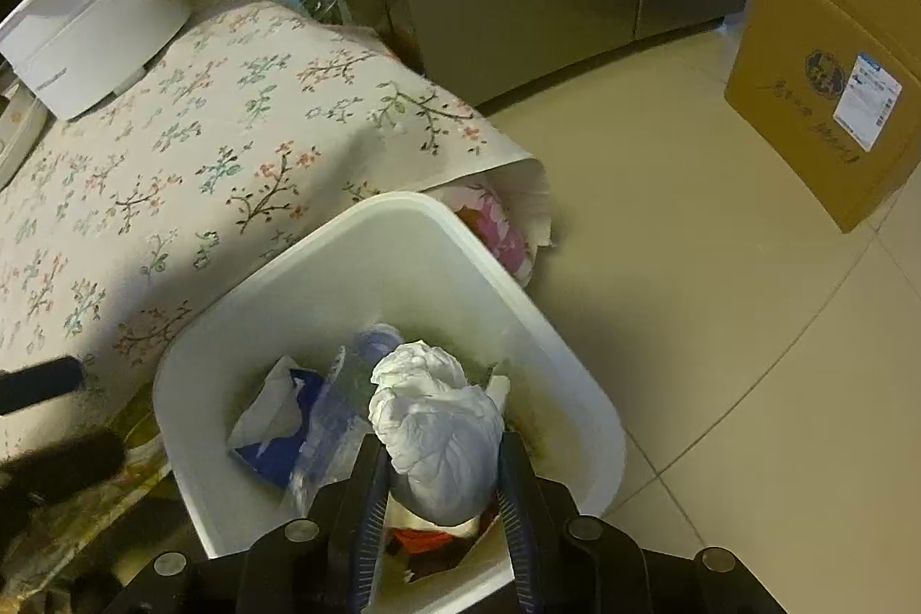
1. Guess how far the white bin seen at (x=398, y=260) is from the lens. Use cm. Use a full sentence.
The distance between the lens and the white bin seen at (x=398, y=260) is 30.4 cm.
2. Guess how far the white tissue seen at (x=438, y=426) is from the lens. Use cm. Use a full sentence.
The distance between the lens and the white tissue seen at (x=438, y=426) is 10.9 cm.
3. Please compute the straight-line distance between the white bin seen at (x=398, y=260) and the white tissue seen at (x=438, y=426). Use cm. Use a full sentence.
The white bin seen at (x=398, y=260) and the white tissue seen at (x=438, y=426) sit about 21.0 cm from each other.
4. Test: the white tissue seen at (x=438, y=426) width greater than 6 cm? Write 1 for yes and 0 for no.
0
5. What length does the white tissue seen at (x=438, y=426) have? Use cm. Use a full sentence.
Judging from the image, the white tissue seen at (x=438, y=426) is about 5.1 cm long.
